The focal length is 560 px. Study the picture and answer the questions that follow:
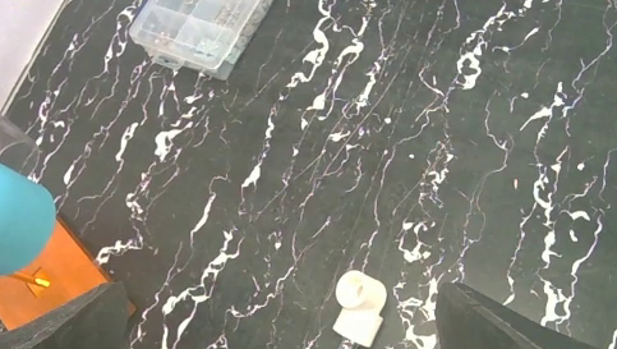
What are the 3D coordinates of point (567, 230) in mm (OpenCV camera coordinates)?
(233, 51, 503)

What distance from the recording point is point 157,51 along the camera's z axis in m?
0.673

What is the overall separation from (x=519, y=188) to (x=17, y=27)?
0.717m

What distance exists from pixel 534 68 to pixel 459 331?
0.506 m

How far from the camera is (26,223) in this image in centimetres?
40.0

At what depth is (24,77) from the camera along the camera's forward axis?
754 mm

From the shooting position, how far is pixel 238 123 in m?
0.636

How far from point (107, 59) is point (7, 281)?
0.307 m

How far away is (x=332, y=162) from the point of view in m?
0.587

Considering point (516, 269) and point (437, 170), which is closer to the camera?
point (516, 269)

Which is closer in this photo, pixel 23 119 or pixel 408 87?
pixel 408 87

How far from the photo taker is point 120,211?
62.9cm

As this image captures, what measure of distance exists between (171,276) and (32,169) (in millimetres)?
256

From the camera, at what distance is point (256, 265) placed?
562 millimetres

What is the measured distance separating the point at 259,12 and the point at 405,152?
0.252 m

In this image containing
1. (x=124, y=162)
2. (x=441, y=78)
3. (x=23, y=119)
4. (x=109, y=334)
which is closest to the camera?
(x=109, y=334)

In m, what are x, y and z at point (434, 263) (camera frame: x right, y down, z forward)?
(0.118, 0.085, 0.520)

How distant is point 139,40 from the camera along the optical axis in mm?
677

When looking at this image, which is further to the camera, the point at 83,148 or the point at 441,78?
the point at 83,148

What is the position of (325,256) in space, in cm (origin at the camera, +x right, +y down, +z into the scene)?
(1.6, 8.2, 54.9)

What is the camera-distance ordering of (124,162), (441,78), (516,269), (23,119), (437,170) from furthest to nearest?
1. (23,119)
2. (124,162)
3. (441,78)
4. (437,170)
5. (516,269)

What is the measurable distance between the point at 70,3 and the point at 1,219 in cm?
50.1

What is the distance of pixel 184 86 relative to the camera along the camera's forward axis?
2.222 ft
